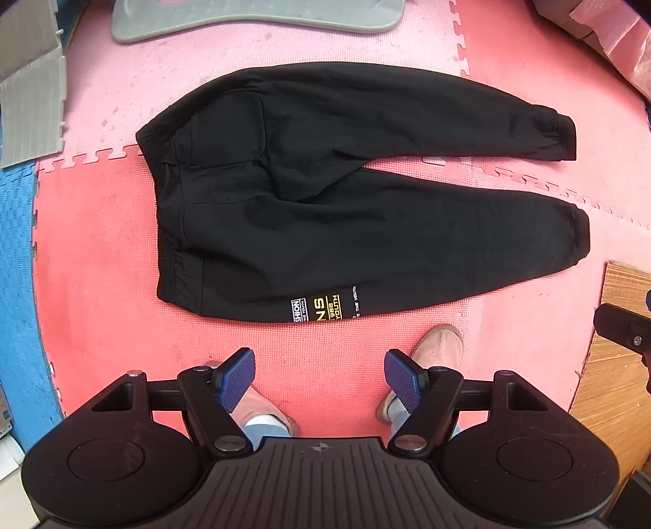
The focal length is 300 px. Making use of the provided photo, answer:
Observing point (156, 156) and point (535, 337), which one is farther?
point (535, 337)

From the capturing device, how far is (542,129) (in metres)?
0.482

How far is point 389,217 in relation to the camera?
51.1 centimetres

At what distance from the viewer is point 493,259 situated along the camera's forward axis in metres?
0.535

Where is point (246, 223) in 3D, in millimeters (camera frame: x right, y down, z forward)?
(-122, -97, 483)

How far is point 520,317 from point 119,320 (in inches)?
32.80

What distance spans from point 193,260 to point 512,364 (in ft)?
2.270

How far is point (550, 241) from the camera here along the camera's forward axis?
0.531m

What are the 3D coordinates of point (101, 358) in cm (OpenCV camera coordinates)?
(-46.6, 15.7, 52.1)

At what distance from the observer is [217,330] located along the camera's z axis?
532 mm

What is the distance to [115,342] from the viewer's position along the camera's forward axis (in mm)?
520

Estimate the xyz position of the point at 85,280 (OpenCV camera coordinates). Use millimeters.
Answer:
(-484, -7, 499)

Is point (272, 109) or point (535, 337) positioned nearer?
point (272, 109)

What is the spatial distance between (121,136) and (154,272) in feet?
0.946

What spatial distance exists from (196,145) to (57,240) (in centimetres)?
38.7

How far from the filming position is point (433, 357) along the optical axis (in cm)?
52.0

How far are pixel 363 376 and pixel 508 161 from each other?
0.523 metres

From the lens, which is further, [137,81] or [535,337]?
[535,337]

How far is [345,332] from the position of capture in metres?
0.549

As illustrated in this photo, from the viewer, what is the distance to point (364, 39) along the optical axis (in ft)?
1.548

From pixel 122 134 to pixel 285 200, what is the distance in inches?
14.63
